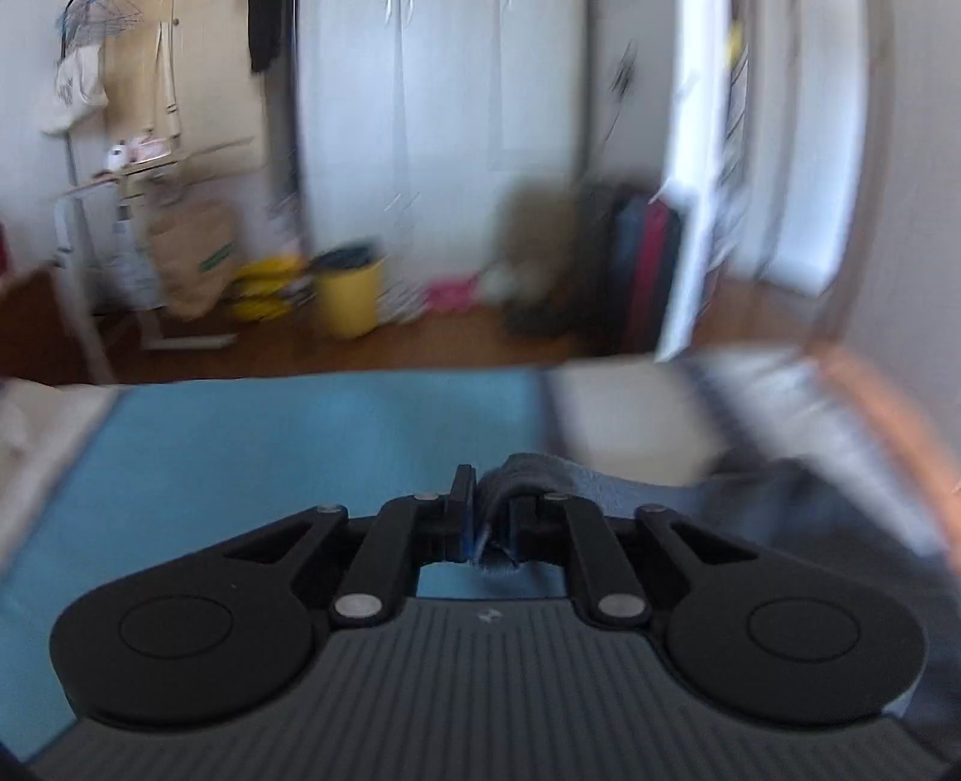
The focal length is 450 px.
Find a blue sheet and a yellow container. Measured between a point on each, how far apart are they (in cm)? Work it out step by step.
Blue sheet: pixel (188, 465), depth ≈ 33.0 cm
Yellow container: pixel (345, 294), depth ≈ 130.7 cm
Offset across the image ≈ 36.7 cm
Depth offset = 130.7 - 33.0 = 97.7 cm
Total distance = √(offset across the image² + depth offset²) = √(36.7² + 97.7²) = 104.4 cm
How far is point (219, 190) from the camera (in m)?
1.398
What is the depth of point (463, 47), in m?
1.271
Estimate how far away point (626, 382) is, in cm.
44.2
